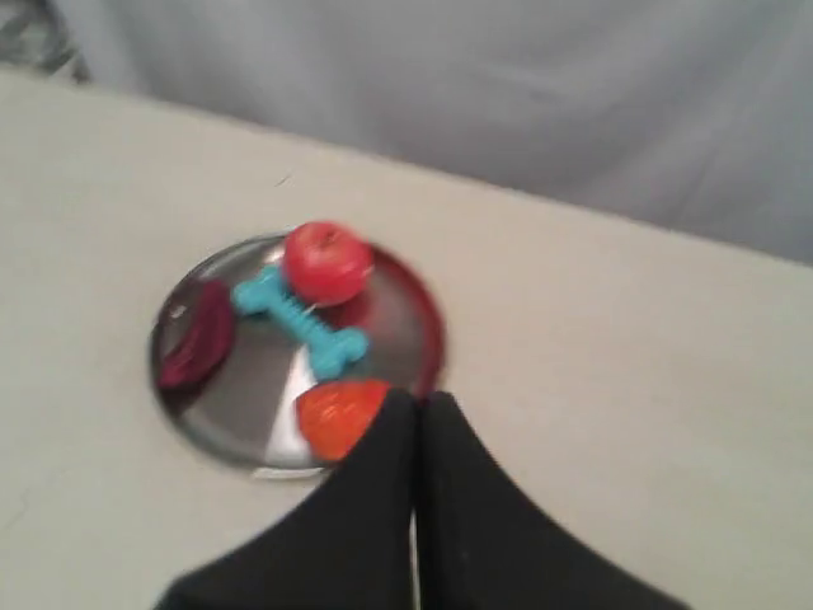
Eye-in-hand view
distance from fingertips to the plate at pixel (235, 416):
43.7 centimetres
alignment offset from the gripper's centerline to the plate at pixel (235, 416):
left 13.9 centimetres, down 21.7 centimetres
